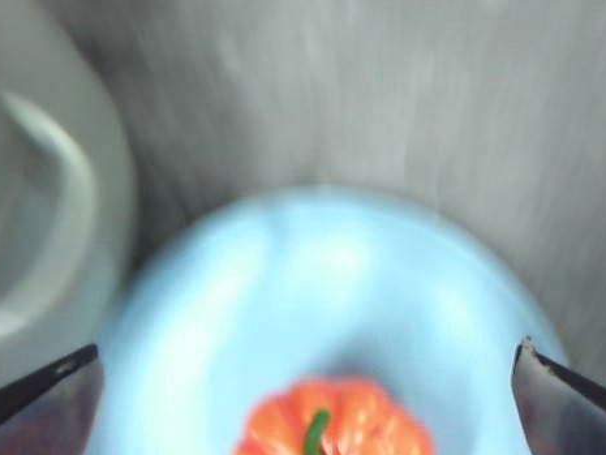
spatial distance pixel column 184, row 421 to the blue plate seen at column 275, row 288: 7 centimetres
depth reading for the blue plate seen at column 275, row 288: 27 centimetres
closer to camera (pixel column 280, row 61 vs pixel column 305, row 278): Pixel column 305, row 278
nearest pick (pixel column 185, row 68, pixel column 137, row 350): Pixel column 137, row 350
depth reading for pixel column 127, row 64: 33 centimetres
pixel column 327, row 38 distance from viewpoint: 32 centimetres
pixel column 184, row 421 depth: 26 centimetres
